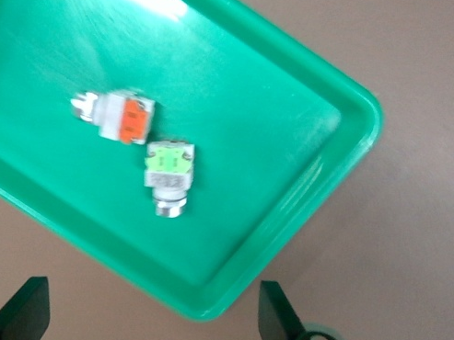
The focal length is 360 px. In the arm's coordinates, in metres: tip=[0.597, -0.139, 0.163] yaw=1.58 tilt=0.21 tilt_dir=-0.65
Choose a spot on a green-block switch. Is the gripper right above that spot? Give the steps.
Green-block switch: at (168, 172)
Spot straight below the gripper: (186, 196)
Gap right in the picture ≈ -0.014 m
Gap up in the picture ≈ 0.024 m
Picture right, in the arm's axes = (cos(yaw), sin(yaw)) = (cos(1.58), sin(1.58)) = (-0.009, 1.000)
Picture up, in the arm's axes = (-sin(yaw), cos(yaw)) = (-1.000, -0.009)
Move = gap right × picture right + gap up × picture up = -0.014 × (-0.009, 1.000) + 0.024 × (-1.000, -0.009) = (-0.024, -0.014) m
Target = tip + move = (0.597, -0.139) + (-0.024, -0.014) = (0.573, -0.153) m
Length of the move = √((-0.024)² + (-0.014)²) = 0.028 m
Lined up (within 0.02 m)? 0.028 ≥ 0.02, so no
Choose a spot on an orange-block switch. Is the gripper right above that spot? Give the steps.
Orange-block switch: at (117, 115)
Spot straight below the gripper: (186, 196)
Gap right in the picture ≈ -0.053 m
Gap up in the picture ≈ 0.071 m
Picture right, in the arm's axes = (cos(yaw), sin(yaw)) = (cos(1.58), sin(1.58)) = (-0.009, 1.000)
Picture up, in the arm's axes = (-sin(yaw), cos(yaw)) = (-1.000, -0.009)
Move = gap right × picture right + gap up × picture up = -0.053 × (-0.009, 1.000) + 0.071 × (-1.000, -0.009) = (-0.071, -0.054) m
Target = tip + move = (0.597, -0.139) + (-0.071, -0.054) = (0.526, -0.193) m
Length of the move = √((-0.071)² + (-0.054)²) = 0.089 m
Lined up (within 0.02 m)? 0.089 ≥ 0.02, so no
